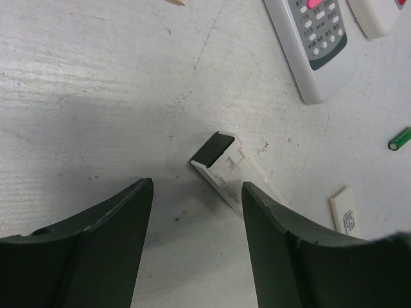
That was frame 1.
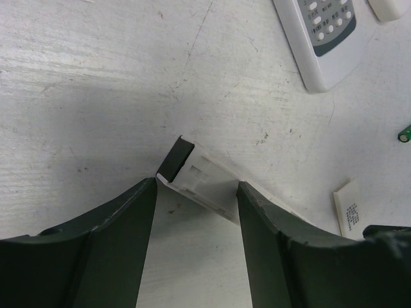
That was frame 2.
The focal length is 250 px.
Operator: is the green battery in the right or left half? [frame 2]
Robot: right
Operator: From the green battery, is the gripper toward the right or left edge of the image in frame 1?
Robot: left
